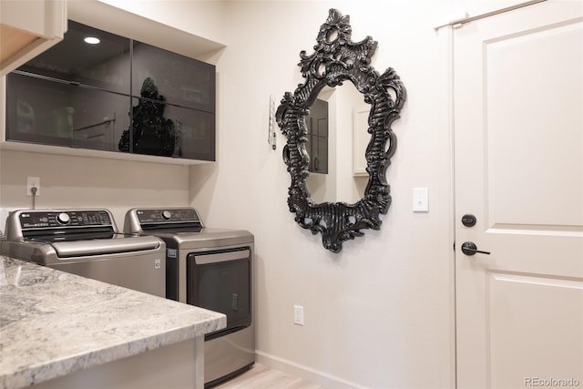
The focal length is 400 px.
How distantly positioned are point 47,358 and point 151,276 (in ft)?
5.36

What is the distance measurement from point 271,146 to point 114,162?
3.72 feet

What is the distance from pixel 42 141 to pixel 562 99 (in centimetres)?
254

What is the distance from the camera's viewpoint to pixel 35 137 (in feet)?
6.99

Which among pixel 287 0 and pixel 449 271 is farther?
pixel 287 0

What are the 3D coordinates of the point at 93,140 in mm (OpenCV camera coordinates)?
(-1159, -314, 2346)

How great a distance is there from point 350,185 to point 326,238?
34 cm

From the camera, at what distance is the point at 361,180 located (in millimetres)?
2258

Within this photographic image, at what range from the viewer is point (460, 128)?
1.96 meters

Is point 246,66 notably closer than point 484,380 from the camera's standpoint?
No

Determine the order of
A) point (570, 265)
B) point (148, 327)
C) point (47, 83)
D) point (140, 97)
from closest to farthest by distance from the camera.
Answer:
point (148, 327) < point (570, 265) < point (47, 83) < point (140, 97)

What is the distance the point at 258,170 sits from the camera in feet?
9.21

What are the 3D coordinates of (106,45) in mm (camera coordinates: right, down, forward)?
(-1102, -888, 2385)

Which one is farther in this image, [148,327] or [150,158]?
[150,158]

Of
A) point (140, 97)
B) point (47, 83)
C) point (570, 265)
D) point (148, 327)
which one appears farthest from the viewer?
point (140, 97)

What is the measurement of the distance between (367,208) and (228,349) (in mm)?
1243

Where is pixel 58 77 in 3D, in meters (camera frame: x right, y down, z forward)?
(-1.28, -0.64, 2.21)

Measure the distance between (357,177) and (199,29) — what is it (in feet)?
5.20

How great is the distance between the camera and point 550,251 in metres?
1.73

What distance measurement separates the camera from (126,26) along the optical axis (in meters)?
2.65

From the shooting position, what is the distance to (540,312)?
5.78 feet

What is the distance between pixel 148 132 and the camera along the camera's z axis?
2600 mm

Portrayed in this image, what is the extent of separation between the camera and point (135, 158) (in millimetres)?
2717
